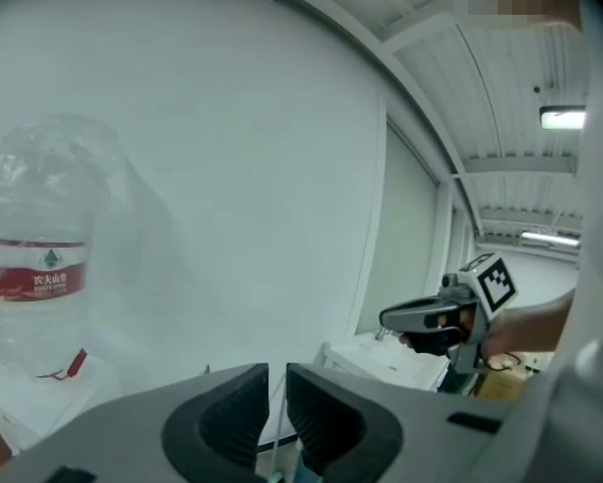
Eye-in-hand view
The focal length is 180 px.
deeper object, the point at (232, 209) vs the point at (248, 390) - the point at (232, 209)
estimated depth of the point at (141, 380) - 40 cm
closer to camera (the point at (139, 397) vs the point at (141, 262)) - the point at (139, 397)
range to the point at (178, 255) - 51 cm
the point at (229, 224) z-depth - 61 cm
